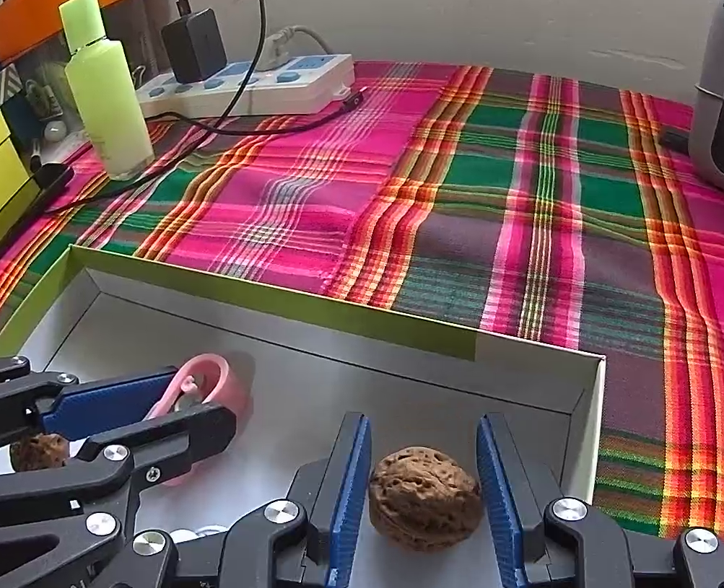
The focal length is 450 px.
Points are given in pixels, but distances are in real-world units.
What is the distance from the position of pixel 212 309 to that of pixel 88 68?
230 millimetres

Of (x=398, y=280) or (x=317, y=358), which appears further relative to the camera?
(x=398, y=280)

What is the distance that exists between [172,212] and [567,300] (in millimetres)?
227

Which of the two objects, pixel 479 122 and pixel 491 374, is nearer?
pixel 491 374

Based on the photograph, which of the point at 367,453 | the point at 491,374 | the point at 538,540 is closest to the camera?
the point at 538,540

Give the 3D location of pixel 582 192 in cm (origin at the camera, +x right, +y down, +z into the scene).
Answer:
(11.7, -5.7, 21.5)

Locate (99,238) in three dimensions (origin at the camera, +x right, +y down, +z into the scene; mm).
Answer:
(-175, -38, 258)

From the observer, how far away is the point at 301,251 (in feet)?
0.695

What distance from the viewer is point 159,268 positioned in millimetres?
168

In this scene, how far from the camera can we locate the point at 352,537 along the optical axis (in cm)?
8.3

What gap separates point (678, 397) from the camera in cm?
12.8

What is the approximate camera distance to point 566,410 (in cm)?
13.0

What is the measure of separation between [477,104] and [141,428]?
29.8cm

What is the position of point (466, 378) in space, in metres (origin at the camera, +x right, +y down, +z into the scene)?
(0.033, 0.027, 0.138)

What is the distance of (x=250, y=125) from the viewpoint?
1.062 feet

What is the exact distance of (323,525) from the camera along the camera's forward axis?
7.5cm

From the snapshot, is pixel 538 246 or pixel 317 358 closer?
pixel 317 358

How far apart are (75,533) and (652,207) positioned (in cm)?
27.3

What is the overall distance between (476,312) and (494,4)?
376 millimetres

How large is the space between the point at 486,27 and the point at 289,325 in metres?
0.404

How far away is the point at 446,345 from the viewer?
130mm

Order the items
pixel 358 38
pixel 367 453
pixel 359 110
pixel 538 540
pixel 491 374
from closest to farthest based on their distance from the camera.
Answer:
1. pixel 538 540
2. pixel 367 453
3. pixel 491 374
4. pixel 359 110
5. pixel 358 38

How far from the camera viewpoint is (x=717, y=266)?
166 millimetres
